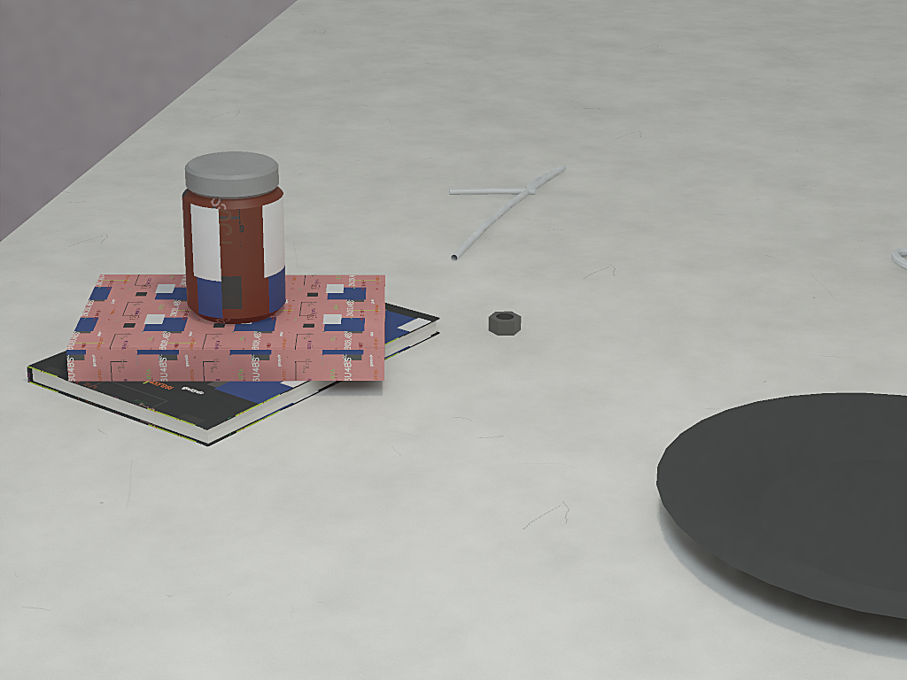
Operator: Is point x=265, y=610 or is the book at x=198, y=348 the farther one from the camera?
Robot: The book at x=198, y=348
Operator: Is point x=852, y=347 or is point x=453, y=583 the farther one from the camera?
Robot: Point x=852, y=347
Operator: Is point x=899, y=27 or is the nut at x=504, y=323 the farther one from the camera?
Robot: Point x=899, y=27
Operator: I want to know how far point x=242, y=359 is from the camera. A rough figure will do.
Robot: 106 cm
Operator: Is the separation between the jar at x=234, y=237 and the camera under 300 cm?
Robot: Yes
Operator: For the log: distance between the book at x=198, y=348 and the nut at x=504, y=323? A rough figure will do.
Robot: 22 cm
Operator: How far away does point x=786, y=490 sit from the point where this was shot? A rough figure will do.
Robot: 96 cm
